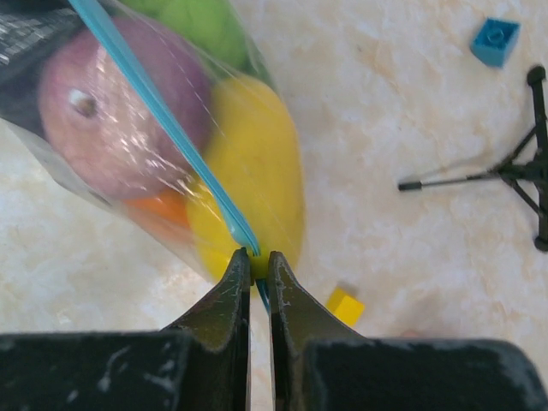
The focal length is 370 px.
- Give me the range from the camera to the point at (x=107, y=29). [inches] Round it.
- It's roughly 5 in from the lens.
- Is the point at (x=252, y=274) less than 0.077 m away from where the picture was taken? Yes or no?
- no
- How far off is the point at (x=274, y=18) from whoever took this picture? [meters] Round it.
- 0.33 m.
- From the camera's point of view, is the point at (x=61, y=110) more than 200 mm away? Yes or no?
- no
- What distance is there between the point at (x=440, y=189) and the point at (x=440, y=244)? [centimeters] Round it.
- The distance is about 6 cm.
